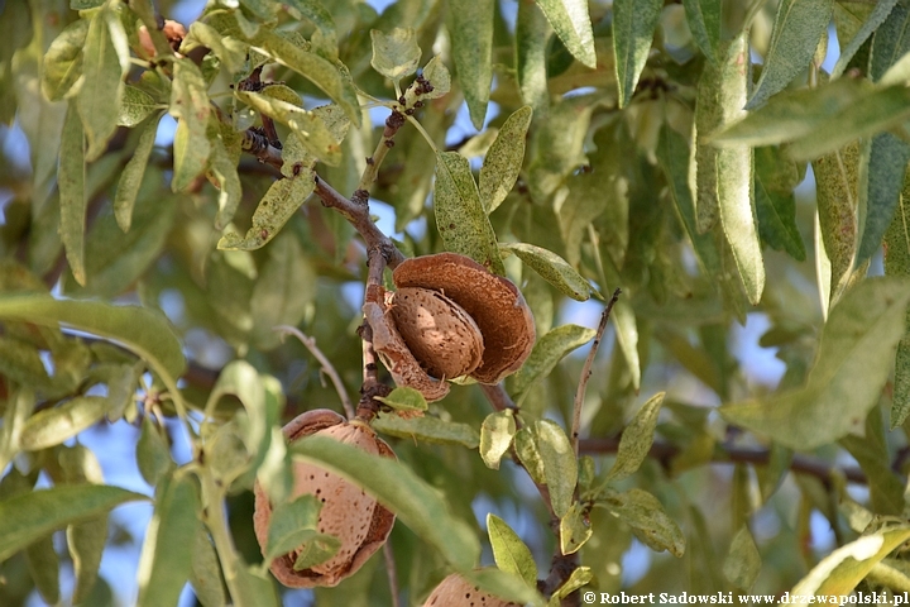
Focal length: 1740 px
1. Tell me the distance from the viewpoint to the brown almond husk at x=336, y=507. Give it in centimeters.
38.4 centimetres
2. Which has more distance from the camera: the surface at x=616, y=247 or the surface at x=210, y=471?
the surface at x=616, y=247
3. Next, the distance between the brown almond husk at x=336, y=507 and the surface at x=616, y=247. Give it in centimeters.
18.3 centimetres
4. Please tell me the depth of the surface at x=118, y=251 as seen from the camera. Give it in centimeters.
59.0 centimetres
